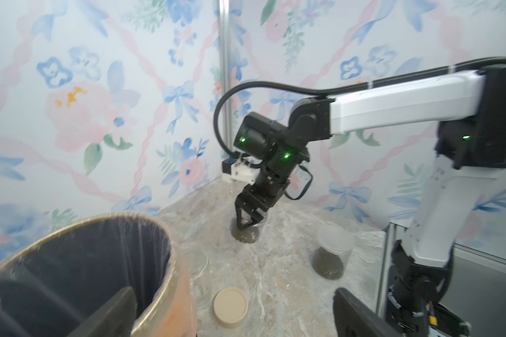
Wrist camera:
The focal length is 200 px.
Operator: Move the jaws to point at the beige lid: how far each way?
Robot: left: 1.6 centimeters, then down: 35.5 centimeters
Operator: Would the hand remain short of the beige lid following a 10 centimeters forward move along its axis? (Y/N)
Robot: Y
